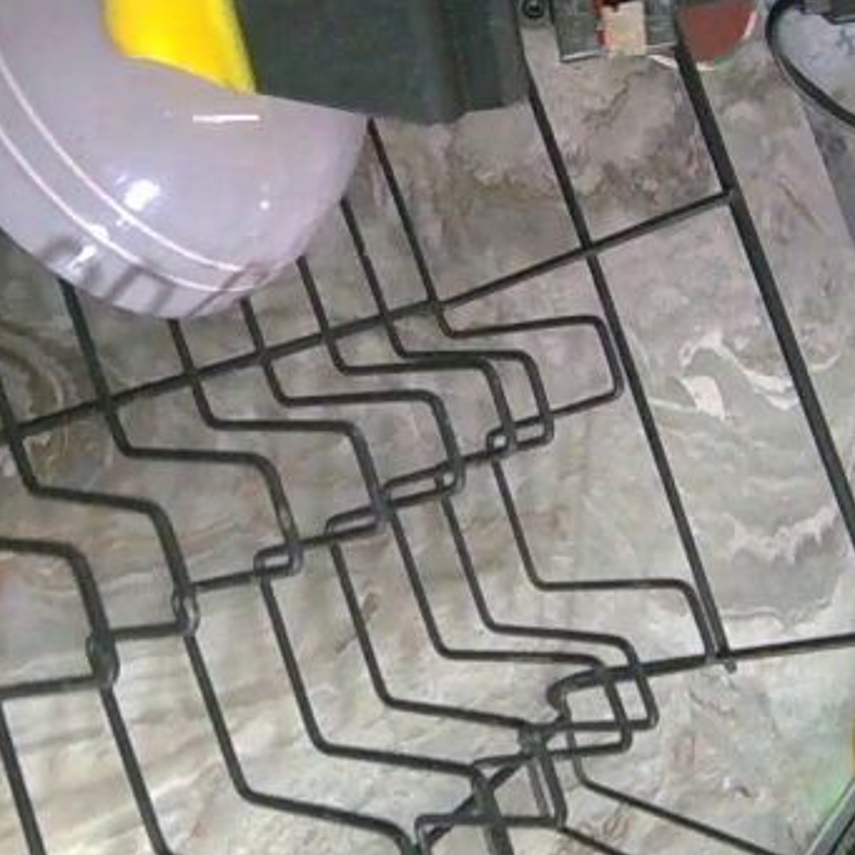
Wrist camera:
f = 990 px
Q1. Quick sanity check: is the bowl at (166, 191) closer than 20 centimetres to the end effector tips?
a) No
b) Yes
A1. b) Yes

